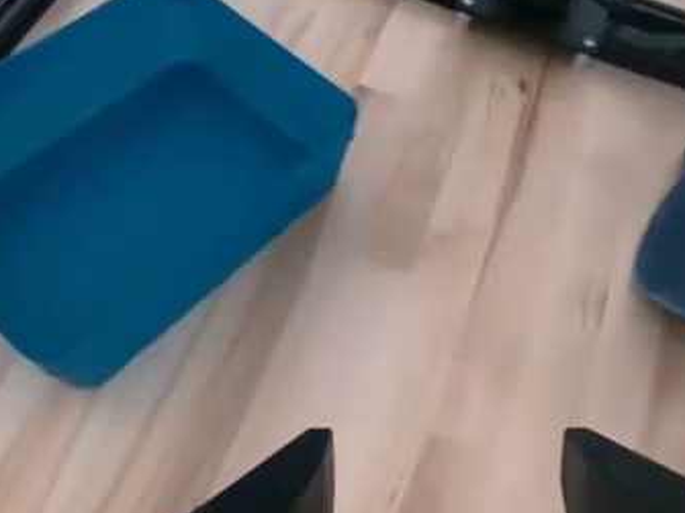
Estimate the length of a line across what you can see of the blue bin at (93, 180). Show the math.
Real span ≈ 18.9 cm
Edges: (23, 53), (217, 282)
Span in pixels = √((217 - 23)² + (282 - 53)²) = 300 px
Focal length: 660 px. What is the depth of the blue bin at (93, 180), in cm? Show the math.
Distance = focal length · real span / span in pixels = 660 · 18.9 / 300 = 41.6 cm
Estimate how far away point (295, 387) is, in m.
0.42
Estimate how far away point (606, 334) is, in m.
0.47
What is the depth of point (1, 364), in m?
0.40
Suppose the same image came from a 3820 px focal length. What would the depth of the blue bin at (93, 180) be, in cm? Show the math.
Distance = focal length · real span / span in pixels = 3820 · 18.9 / 300 = 240.7 cm
